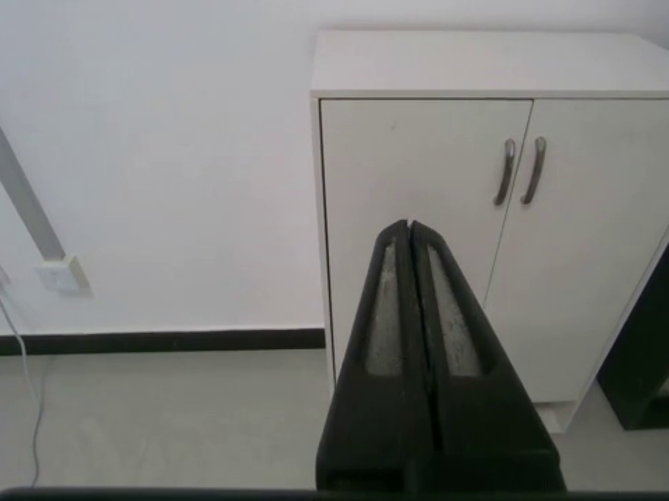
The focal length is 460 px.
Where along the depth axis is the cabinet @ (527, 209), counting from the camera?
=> About 62.1 centimeters from the camera.
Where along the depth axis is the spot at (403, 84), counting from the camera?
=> About 52.2 centimeters from the camera.
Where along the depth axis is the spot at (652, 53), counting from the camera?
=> About 64.7 centimeters from the camera.
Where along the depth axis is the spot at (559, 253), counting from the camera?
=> About 67.4 centimeters from the camera.
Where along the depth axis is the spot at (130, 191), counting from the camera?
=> About 94.9 centimeters from the camera.
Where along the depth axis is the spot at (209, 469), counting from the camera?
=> About 100.3 centimeters from the camera.
